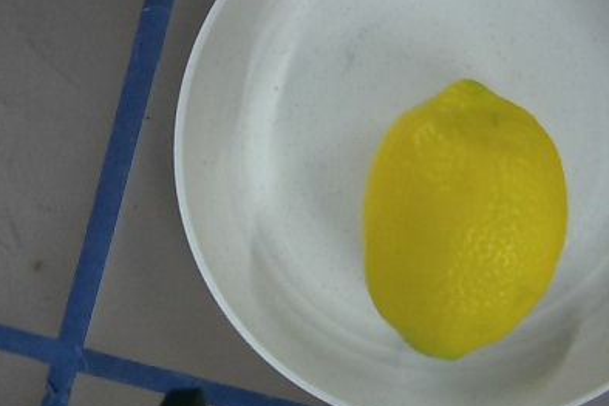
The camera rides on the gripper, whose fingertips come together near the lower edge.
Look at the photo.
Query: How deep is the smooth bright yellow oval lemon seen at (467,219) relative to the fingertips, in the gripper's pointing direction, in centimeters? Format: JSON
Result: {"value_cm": 5.1}
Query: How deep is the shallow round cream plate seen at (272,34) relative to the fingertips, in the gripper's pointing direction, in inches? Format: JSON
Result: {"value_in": 4.0}
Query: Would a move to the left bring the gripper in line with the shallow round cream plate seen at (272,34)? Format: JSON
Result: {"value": true}
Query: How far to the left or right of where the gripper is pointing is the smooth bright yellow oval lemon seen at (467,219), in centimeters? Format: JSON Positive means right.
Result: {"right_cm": 1.7}
